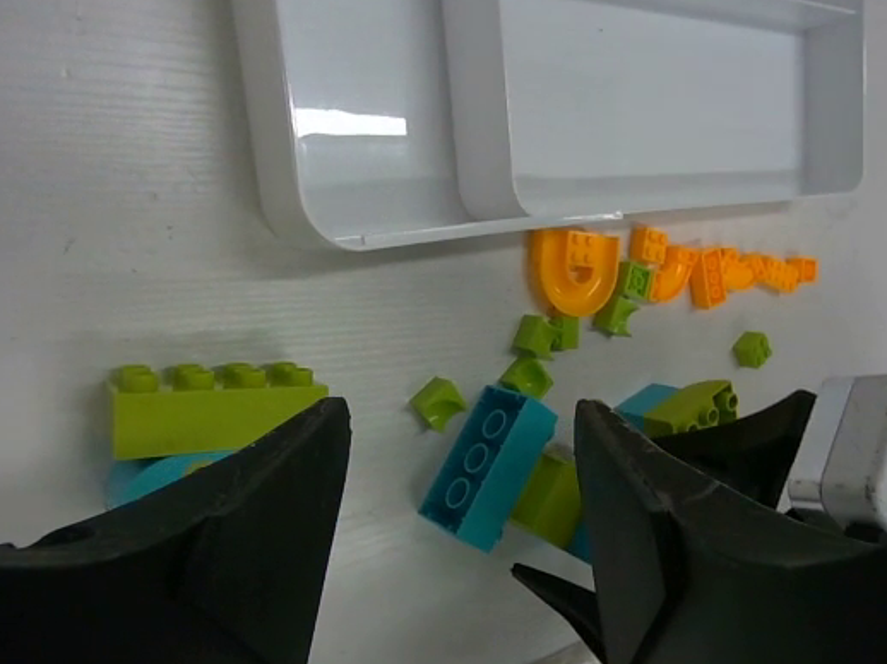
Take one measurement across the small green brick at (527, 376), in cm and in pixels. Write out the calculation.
Real size ≈ 2.2 cm
Endpoints: (509, 367), (550, 388)
Size in pixels = √((550 - 509)² + (388 - 367)²) = 46 px
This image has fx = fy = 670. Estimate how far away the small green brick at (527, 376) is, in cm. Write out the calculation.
Distance from the camera = focal length × real size / size in pixels = 670 × 2.2 / 46 = 32.0 cm
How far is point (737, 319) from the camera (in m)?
0.395
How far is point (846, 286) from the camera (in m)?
0.464
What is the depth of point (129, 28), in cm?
20.5
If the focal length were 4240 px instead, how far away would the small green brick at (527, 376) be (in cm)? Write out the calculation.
Distance from the camera = focal length × real size / size in pixels = 4240 × 2.2 / 46 = 202.8 cm
